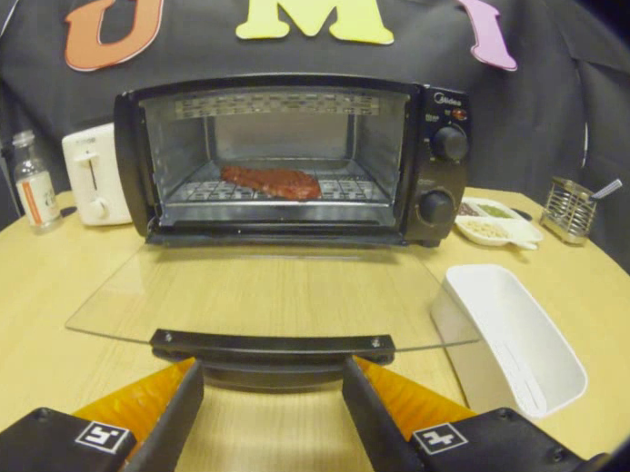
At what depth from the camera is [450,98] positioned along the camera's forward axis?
0.23 m

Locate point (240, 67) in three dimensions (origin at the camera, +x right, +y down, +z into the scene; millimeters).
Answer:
(-149, -434, 531)

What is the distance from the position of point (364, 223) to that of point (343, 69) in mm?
493

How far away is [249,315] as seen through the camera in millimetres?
215

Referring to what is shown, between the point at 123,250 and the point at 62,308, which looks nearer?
the point at 62,308

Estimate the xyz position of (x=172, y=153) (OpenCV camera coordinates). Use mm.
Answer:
(-164, -114, 303)

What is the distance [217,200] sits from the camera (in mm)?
326

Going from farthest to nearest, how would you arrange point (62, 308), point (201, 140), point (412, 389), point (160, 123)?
point (201, 140) > point (160, 123) > point (62, 308) > point (412, 389)

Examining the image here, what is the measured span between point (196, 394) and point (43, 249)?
391 mm

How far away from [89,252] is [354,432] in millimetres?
363

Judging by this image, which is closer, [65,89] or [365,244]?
[365,244]

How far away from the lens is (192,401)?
0.10 meters

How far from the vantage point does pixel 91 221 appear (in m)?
0.34

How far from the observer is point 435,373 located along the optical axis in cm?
16.6

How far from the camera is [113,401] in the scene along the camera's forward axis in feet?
0.24

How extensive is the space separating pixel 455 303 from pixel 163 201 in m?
0.30

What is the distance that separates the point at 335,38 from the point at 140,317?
0.71m

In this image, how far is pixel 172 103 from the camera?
27.0 centimetres

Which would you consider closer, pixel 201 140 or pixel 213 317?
pixel 213 317

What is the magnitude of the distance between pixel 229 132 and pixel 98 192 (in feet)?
0.77

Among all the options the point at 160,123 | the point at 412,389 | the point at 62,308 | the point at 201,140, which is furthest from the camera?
the point at 201,140

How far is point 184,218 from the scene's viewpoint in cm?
29.2

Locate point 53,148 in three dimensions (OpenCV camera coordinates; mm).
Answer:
(-688, -292, 510)
